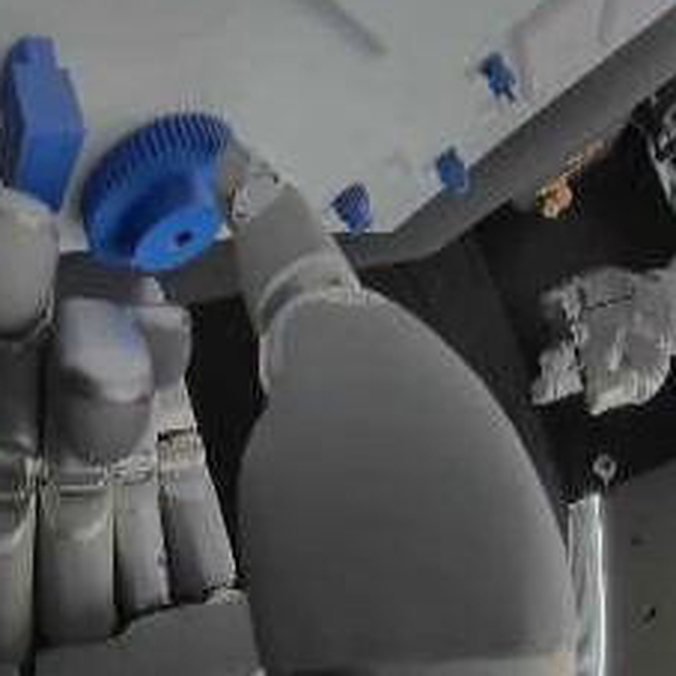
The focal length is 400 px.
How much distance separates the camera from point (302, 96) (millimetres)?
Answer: roughly 137 mm
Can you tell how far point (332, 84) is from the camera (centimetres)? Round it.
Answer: roughly 14 cm
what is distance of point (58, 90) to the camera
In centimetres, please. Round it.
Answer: roughly 6 cm
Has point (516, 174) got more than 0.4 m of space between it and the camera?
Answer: yes
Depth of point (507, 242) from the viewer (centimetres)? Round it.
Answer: roughly 267 cm
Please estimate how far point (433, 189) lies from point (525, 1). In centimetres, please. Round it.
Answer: roughly 20 cm
